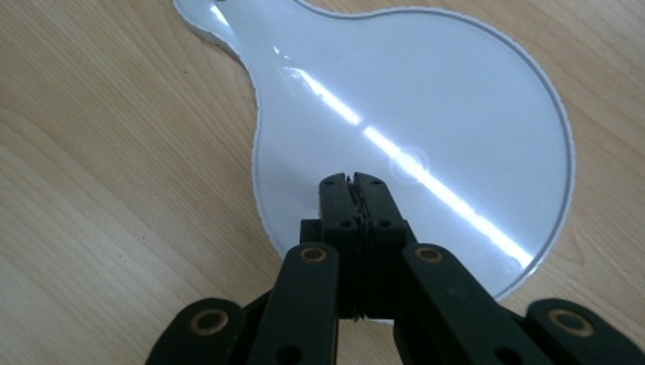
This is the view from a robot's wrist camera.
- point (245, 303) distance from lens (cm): 19
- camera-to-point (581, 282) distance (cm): 18
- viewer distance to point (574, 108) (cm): 18
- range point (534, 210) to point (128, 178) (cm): 23
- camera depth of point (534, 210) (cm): 17
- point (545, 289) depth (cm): 18
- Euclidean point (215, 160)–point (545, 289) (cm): 20
